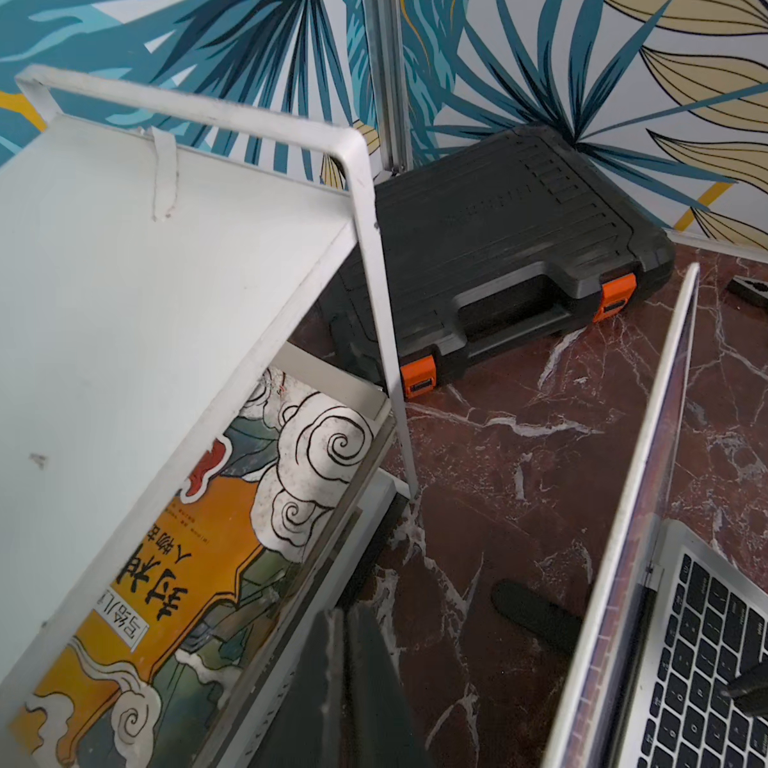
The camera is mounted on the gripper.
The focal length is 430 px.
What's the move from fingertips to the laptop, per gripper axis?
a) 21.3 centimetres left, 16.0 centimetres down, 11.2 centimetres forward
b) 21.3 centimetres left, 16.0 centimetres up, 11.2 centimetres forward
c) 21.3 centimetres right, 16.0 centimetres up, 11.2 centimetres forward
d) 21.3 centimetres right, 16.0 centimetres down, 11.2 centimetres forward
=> d)
